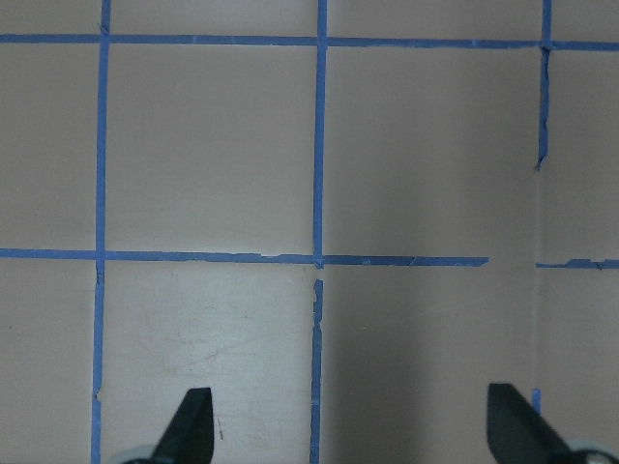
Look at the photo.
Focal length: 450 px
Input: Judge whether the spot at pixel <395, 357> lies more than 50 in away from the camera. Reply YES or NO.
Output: NO.
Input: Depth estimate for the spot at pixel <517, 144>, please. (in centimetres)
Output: Around 49.2 cm.
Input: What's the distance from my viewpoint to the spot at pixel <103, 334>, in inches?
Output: Around 19.4 in.
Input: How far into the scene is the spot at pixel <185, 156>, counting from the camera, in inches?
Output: Around 19.5 in.
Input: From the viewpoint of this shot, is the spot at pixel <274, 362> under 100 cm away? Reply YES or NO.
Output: YES.
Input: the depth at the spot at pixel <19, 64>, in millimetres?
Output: Around 495 mm.
